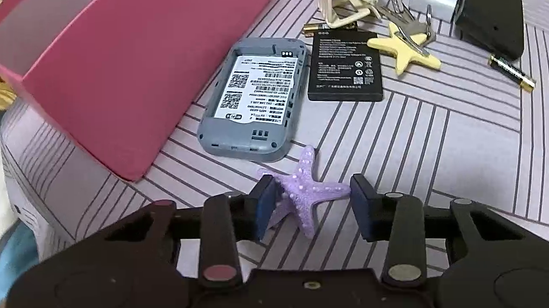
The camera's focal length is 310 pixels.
In the displayed image, does the black case at [490, 13] lie down or up relative to the small battery at [512, 71]? Answer: up
Seen from the wrist camera, is moving the cream clip at [343, 2] toward the small battery at [512, 71] a move to the right or to the left? Answer: right
To place the yellow starfish at [406, 53] at the purple starfish at [303, 178], which direction across the image would it travel, left or right? Answer: left
